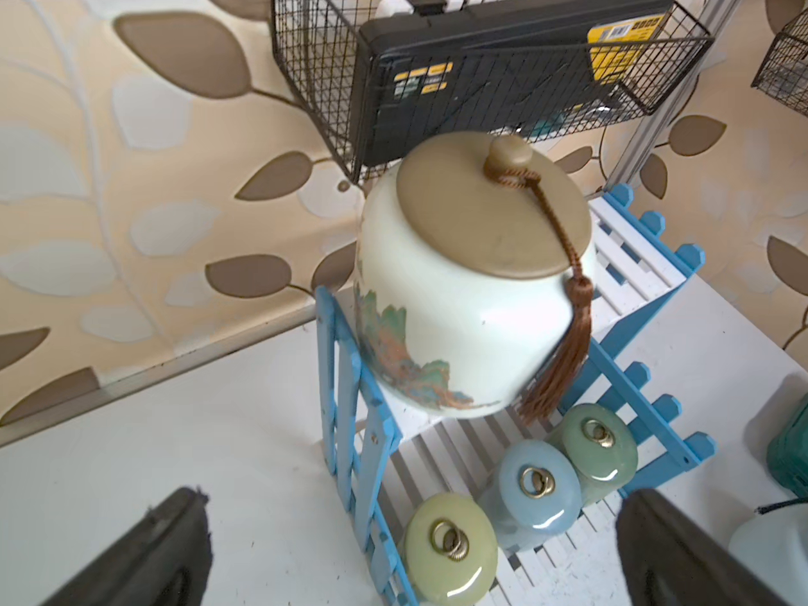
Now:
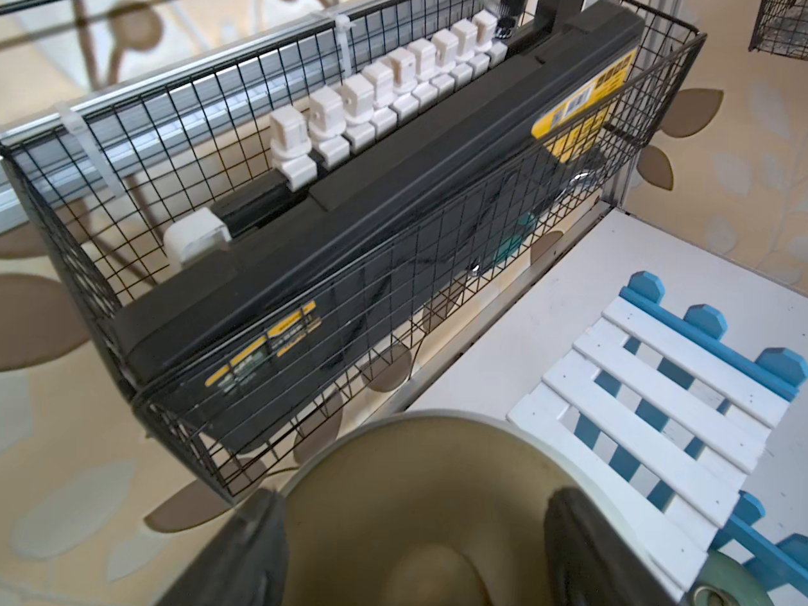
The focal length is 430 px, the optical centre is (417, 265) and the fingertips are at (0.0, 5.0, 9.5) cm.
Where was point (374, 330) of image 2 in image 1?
[460, 119]
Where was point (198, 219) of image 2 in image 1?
[398, 1]
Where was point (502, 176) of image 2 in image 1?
[561, 57]
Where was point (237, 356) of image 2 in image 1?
[412, 71]
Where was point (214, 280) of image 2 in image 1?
[415, 25]
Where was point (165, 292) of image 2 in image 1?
[389, 20]
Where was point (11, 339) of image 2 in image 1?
[198, 68]
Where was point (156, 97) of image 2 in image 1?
out of view
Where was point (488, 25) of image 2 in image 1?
out of view
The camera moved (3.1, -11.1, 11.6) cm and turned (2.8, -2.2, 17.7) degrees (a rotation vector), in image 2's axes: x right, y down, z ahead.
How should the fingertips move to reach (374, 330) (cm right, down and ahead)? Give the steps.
Same point in image 1: (460, 119)
Lens distortion: small, but non-square pixels can throw off triangulation
Depth ≈ 18.3 cm
Right of the camera ≈ -1.8 cm
Down from the camera ≈ 2.6 cm
Offset = (right, down, depth) − fingertips = (-1.8, 2.6, 18.3) − (0.0, 5.0, 9.5) = (-1.8, -2.4, 8.8) cm
Between the fingers? no
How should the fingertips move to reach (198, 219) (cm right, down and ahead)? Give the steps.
Same point in image 1: (398, 1)
Lens distortion: small, but non-square pixels can throw off triangulation
Depth ≈ 14.7 cm
Right of the camera = (x − centre x) × depth ÷ focal length = (198 − 417) × 14.7 ÷ 430 = -7.5 cm
Down from the camera = (y − centre y) × depth ÷ focal length = (219 − 265) × 14.7 ÷ 430 = -1.6 cm
Offset = (right, down, depth) − fingertips = (-7.5, -1.6, 14.7) − (0.0, 5.0, 9.5) = (-7.5, -6.6, 5.2) cm
Between the fingers? no
